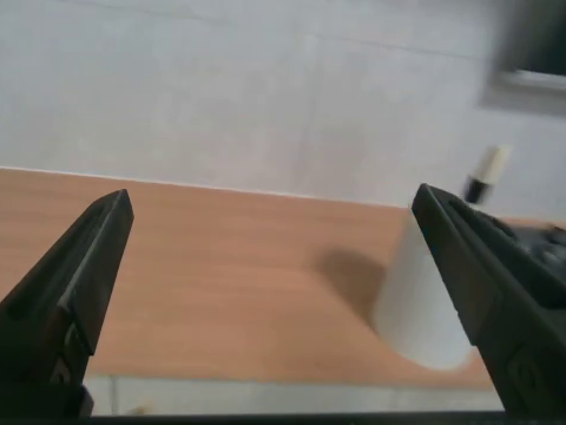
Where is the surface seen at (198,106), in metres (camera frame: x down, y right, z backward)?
(-0.256, -0.206, -0.912)

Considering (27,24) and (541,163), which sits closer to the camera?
(27,24)

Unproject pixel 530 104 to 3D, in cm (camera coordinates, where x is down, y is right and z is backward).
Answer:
(-28.7, 65.3, -107.7)

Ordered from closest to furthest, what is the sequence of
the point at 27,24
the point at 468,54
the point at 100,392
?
1. the point at 100,392
2. the point at 27,24
3. the point at 468,54

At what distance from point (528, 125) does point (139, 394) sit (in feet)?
3.815

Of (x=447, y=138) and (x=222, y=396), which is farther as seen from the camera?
(x=447, y=138)

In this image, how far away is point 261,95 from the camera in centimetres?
92.8

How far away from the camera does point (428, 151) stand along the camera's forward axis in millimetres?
1085

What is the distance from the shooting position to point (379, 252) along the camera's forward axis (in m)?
0.850

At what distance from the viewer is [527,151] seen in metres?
1.145

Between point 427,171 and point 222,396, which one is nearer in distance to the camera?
point 222,396

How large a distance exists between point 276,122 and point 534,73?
0.593 metres

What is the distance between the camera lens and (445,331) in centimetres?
54.2

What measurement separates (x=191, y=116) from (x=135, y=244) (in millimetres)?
378

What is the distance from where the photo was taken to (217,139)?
957mm

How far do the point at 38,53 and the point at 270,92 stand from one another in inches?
20.88

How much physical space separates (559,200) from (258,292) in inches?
43.18

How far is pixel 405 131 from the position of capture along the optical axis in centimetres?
104.4

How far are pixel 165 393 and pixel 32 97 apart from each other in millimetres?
744

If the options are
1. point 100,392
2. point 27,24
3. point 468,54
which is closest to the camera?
point 100,392

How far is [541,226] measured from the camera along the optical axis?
122.4 centimetres

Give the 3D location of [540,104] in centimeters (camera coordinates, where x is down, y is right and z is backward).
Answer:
(-28.8, 68.4, -108.4)

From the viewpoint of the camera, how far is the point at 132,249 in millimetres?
674
